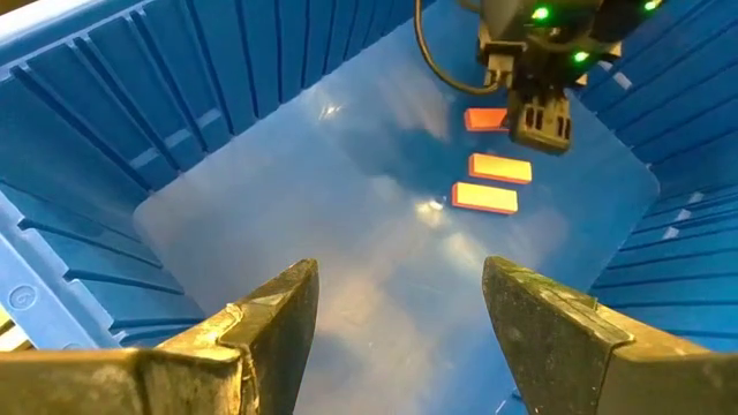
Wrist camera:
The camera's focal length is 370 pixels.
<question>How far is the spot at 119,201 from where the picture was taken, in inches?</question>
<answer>11.2 in.</answer>
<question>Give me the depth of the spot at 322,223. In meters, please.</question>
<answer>0.324 m.</answer>
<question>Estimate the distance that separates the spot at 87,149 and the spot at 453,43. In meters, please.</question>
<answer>0.345 m.</answer>
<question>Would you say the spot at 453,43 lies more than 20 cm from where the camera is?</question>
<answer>Yes.</answer>
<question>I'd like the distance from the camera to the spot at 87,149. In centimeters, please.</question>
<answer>22.5 cm.</answer>
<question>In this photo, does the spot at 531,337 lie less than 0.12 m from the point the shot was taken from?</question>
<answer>Yes.</answer>
